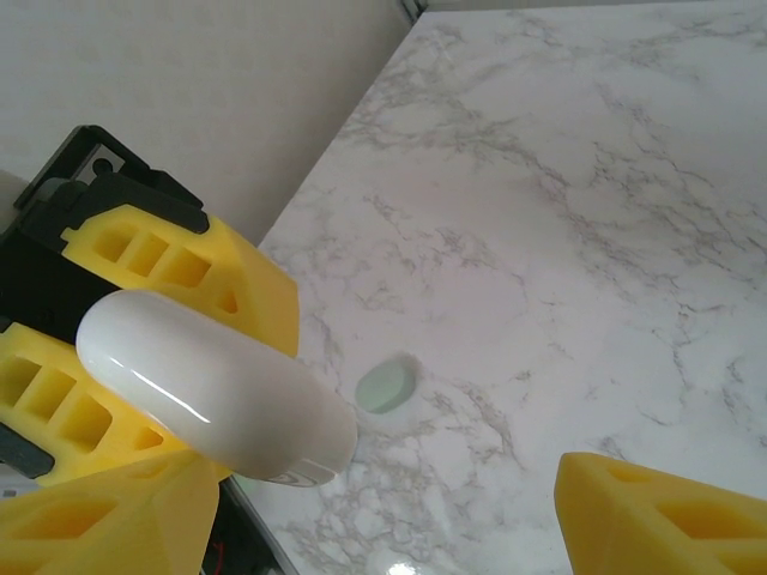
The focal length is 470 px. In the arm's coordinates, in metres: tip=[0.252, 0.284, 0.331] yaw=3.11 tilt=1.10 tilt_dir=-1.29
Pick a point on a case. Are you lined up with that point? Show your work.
Case: at (216, 389)
Going straight down, the gripper lands at: (626, 552)
Gap right in the picture ≈ -0.014 m
Gap up in the picture ≈ 0.010 m
Picture right, in the arm's axes = (cos(yaw), sin(yaw)) = (cos(3.11), sin(3.11)) = (-1.000, 0.032)
Picture up, in the arm's axes = (-sin(yaw), cos(yaw)) = (-0.032, -1.000)
Move = gap right × picture right + gap up × picture up = -0.014 × (-1.000, 0.032) + 0.010 × (-0.032, -1.000) = (0.014, -0.010) m
New position = tip + move = (0.252, 0.284) + (0.014, -0.010) = (0.266, 0.274) m
Distance to move = √(0.014² + (-0.010)²) = 0.017 m
Lined up (within 0.02 m)? 0.017 < 0.02, so yes
